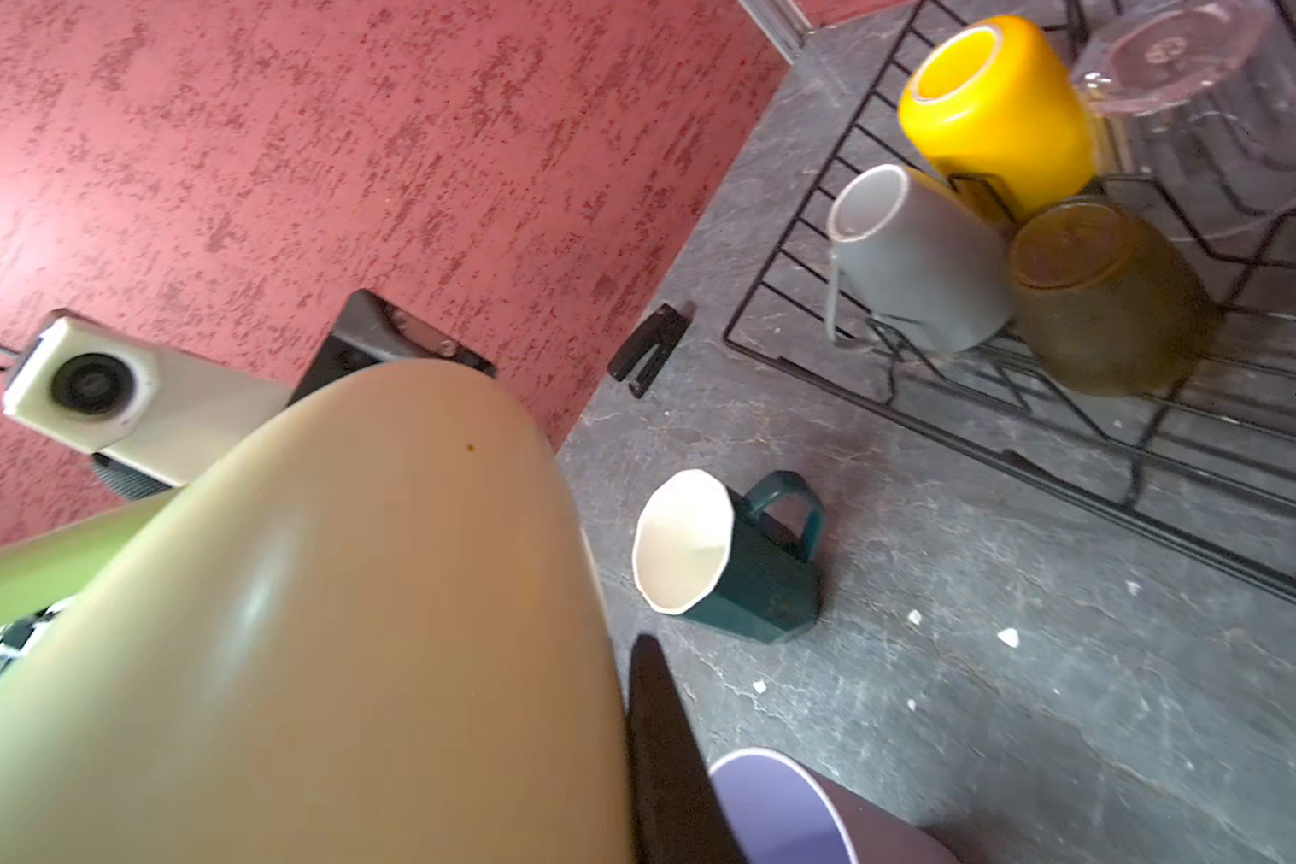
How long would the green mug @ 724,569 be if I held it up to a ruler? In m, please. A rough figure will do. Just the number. 0.12
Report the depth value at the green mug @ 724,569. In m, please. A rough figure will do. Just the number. 0.32
